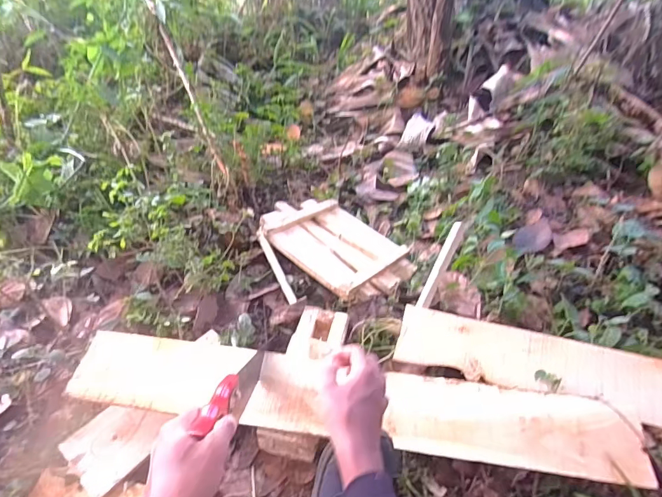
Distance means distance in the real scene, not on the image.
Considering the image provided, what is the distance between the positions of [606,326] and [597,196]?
16.76 inches

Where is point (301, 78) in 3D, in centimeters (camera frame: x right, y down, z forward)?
(-13.8, -79.1, 196.3)

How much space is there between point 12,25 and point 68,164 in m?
1.143

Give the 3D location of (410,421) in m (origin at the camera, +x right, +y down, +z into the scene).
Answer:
(0.122, 0.265, 0.647)

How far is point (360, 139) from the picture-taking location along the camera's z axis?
155.1cm

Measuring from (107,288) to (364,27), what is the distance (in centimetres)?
197.0

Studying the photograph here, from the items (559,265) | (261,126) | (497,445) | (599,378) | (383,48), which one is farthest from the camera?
(383,48)

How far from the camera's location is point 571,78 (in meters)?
1.314

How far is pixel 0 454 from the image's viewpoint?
2.385ft

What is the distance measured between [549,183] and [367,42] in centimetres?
118.4

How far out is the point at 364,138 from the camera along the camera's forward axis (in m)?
1.553

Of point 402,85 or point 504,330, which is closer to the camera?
point 504,330

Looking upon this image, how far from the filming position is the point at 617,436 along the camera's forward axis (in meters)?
0.624

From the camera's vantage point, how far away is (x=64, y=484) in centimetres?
66.6

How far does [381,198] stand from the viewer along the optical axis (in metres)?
1.179

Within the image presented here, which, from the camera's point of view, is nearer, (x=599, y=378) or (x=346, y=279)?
(x=599, y=378)

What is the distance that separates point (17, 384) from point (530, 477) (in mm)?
893

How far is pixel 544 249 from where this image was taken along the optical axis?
3.231 feet

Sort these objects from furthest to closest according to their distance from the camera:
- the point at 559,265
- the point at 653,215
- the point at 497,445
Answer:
1. the point at 653,215
2. the point at 559,265
3. the point at 497,445

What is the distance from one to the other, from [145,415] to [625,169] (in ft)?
4.410

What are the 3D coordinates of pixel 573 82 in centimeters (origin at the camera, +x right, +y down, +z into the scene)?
(76.3, -52.1, 131.4)

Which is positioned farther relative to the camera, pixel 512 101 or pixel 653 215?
pixel 512 101

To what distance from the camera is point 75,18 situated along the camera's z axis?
1805mm
